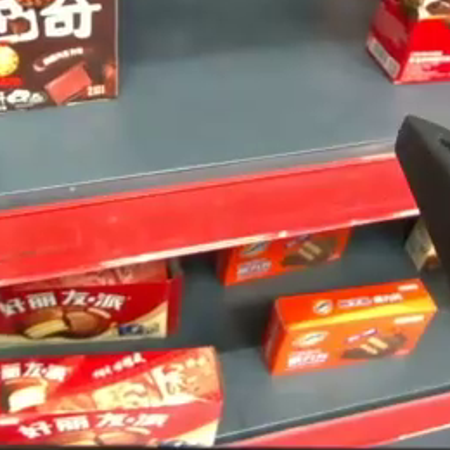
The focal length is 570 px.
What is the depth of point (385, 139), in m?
0.281
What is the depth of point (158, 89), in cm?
31.7
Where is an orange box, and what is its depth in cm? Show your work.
Pixel: (352, 326)
Edges: (268, 337), (431, 315)
Size in pixels = sqrt((431 - 268)**2 + (337 - 315)**2) = 164 px
Physical size ~ 14.7 cm
Distance = focal length * physical size / size in pixels = 570 * 14.7 / 164 = 51.1 cm
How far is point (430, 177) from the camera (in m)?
0.109
